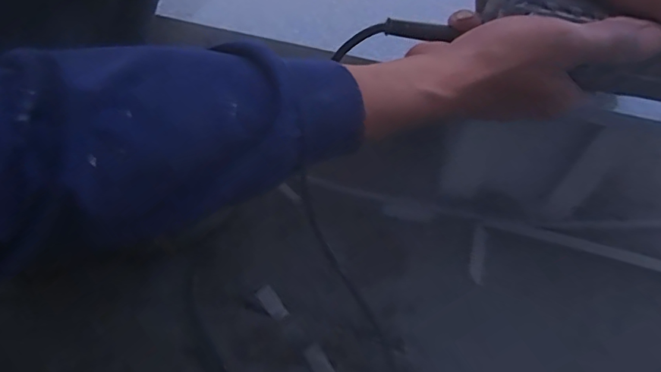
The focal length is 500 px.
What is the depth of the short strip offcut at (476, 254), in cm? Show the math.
Edges: (480, 225), (475, 283)
True size ~ 6.3 cm
Apparent size = sqrt((480 - 475)**2 + (283 - 225)**2) = 58 px
Distance from the camera = focal length * true size / apparent size = 500 * 6.3 / 58 = 54.3 cm
